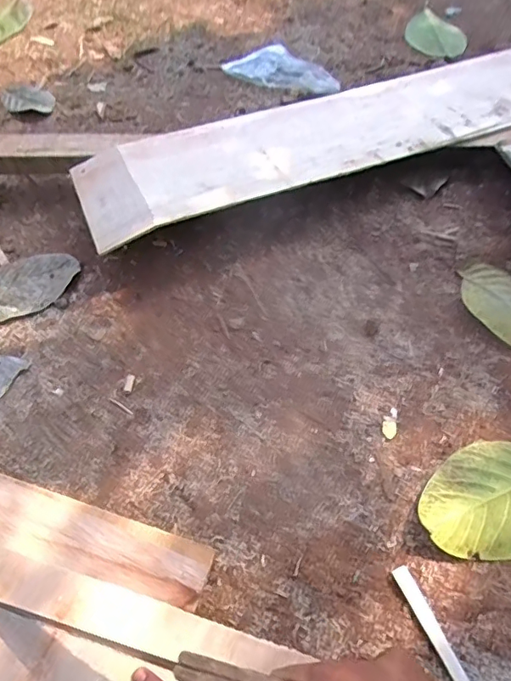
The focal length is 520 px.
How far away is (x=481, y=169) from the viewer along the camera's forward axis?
0.828 meters

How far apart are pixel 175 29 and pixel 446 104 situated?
663mm

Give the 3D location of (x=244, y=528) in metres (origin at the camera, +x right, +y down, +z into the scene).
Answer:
(-0.012, 0.206, 0.568)

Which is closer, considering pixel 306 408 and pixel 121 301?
pixel 306 408

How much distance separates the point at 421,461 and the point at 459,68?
29.78 inches

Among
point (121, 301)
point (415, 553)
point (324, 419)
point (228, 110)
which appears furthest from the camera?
point (228, 110)

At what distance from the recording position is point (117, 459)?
621 mm

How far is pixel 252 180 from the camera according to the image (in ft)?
2.529

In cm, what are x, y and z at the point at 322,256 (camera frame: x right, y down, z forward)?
(10.2, -12.7, 78.1)

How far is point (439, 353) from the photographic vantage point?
0.679m

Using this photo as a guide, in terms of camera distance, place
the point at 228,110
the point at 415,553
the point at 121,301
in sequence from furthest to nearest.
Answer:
the point at 228,110, the point at 121,301, the point at 415,553

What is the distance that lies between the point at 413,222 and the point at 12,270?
24.30 inches

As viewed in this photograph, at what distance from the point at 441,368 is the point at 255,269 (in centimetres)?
29.6

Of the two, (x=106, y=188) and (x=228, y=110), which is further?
(x=228, y=110)

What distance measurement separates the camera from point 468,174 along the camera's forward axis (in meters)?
0.837

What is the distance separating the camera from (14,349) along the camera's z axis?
710mm

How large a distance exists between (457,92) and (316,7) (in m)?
0.515

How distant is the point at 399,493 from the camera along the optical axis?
0.584 m

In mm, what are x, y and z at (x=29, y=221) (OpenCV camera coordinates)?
(-369, -194, 845)

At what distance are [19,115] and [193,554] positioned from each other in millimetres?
912

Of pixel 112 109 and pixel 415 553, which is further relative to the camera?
pixel 112 109

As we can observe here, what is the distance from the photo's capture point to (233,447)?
2.042ft

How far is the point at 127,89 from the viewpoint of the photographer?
104.8 centimetres
